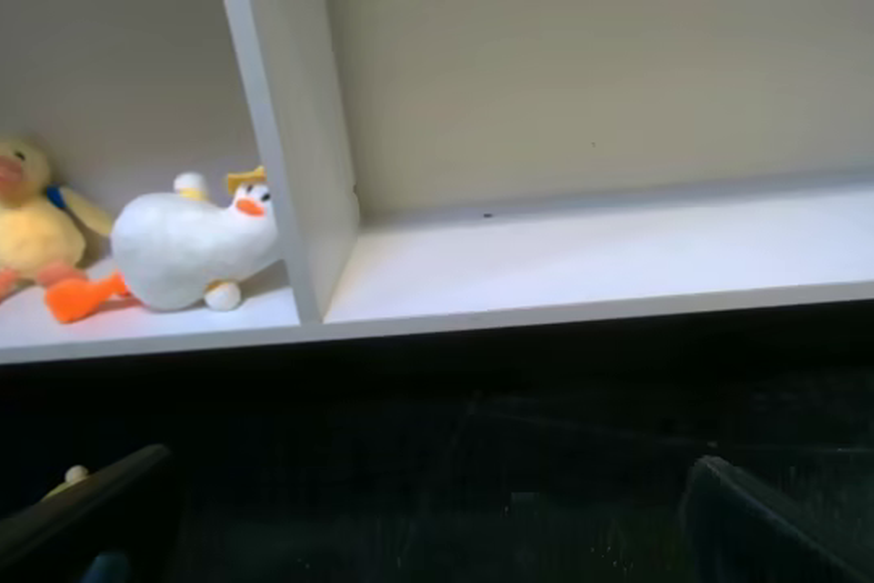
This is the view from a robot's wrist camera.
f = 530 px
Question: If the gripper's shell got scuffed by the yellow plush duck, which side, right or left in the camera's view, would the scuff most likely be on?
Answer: left

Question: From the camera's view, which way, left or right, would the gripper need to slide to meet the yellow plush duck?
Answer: left

